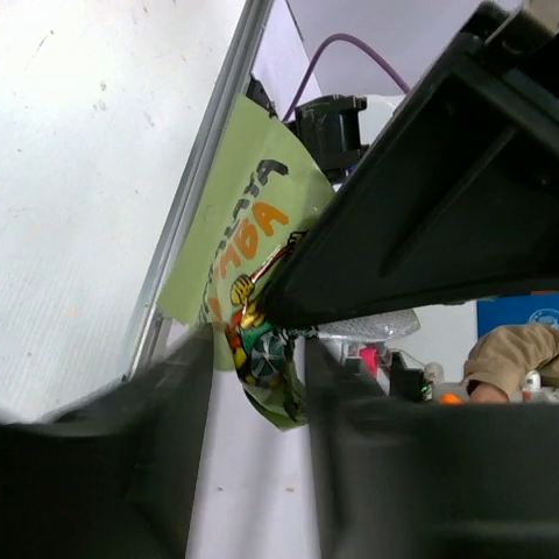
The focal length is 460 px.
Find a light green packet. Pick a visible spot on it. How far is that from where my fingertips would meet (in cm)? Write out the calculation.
Where the fingertips would meet: pixel (257, 335), depth ≈ 14.9 cm
Light green packet: pixel (266, 192), depth ≈ 13.6 cm
Ahead = object depth - fingertip depth = 13.6 - 14.9 = -1.3 cm
Right of the fingertips ≈ 0.3 cm
Down from the fingertips ≈ -4.4 cm
Total distance = √(ahead² + right² + down²) = √((-1.3)² + 0.3² + (-4.4)²) = 4.6 cm
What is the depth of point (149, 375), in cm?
9.9
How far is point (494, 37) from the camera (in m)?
0.11
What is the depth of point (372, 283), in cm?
13.2
